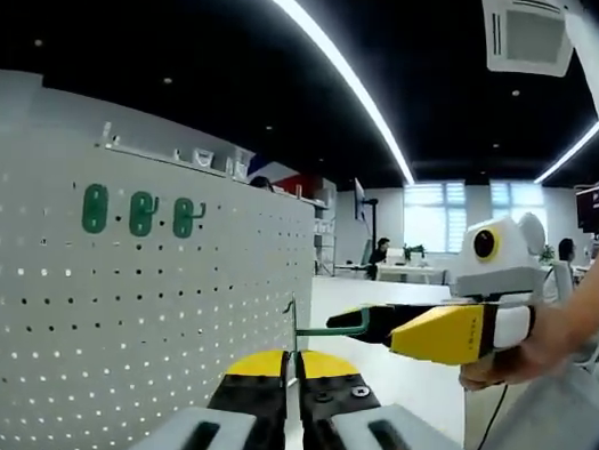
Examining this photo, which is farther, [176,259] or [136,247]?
[176,259]

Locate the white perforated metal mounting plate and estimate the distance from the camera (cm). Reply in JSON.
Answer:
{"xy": [114, 302], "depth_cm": 17.3}

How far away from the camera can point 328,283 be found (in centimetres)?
178.8

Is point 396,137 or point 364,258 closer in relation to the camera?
point 364,258

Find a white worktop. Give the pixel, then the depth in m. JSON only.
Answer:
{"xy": [399, 369], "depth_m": 0.463}

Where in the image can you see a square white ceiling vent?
[526, 29]

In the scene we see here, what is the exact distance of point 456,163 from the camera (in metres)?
4.246

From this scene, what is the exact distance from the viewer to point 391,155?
4.201 m

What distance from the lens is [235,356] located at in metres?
0.302

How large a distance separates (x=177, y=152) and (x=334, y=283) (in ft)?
6.530

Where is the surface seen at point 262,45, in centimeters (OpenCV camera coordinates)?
(-31.6, -169.1, 178.9)

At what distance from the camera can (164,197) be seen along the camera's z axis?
22.6 cm

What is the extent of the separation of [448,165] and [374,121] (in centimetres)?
275.0

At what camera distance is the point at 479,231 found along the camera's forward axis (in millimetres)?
159

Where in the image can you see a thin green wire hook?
(318, 331)

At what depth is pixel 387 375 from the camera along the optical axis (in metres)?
0.444

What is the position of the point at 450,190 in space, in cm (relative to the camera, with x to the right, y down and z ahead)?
(368.2, -88.5, 504.4)

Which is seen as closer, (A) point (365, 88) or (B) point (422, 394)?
(B) point (422, 394)

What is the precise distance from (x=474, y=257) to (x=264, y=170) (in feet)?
13.959

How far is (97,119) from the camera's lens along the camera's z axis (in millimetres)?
1762

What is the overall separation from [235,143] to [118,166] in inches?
145.44
